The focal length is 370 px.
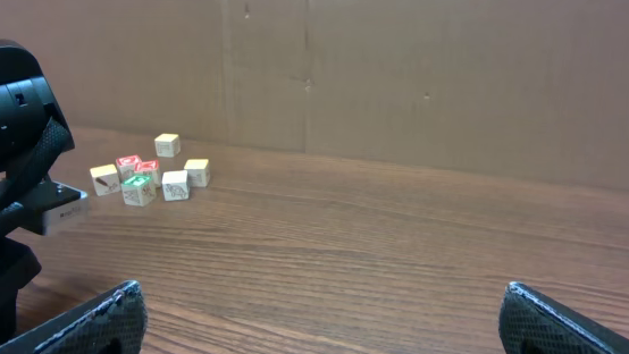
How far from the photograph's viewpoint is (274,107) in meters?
0.638

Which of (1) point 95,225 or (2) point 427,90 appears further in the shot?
(2) point 427,90

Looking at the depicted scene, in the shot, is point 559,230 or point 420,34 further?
point 420,34

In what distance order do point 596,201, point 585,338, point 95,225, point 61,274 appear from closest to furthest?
1. point 585,338
2. point 61,274
3. point 95,225
4. point 596,201

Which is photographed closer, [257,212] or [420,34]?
[257,212]

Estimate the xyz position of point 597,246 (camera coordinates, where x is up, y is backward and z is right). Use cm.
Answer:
(-8.2, -42.6, 33.4)

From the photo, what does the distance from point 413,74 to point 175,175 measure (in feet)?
1.239

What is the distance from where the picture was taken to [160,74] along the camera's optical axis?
669 mm

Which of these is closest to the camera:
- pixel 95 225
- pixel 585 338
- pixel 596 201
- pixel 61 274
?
pixel 585 338

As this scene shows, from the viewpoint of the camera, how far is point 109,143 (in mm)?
683

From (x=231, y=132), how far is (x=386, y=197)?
1.062ft

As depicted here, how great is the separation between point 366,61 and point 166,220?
367 mm

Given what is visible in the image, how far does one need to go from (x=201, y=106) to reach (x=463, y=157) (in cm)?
46.7

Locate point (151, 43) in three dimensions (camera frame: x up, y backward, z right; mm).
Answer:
(237, -648, -288)

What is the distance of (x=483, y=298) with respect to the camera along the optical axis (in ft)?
1.146

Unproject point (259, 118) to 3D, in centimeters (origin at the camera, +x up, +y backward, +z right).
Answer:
(10.4, -65.4, -9.7)

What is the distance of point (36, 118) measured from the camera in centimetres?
21.4

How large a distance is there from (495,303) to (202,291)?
0.276m

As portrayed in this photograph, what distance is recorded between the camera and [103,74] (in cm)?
70.5

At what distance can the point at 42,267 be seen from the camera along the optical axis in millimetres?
378

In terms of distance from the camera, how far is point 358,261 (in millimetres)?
395

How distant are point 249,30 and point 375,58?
0.209 m

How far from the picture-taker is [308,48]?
579 millimetres
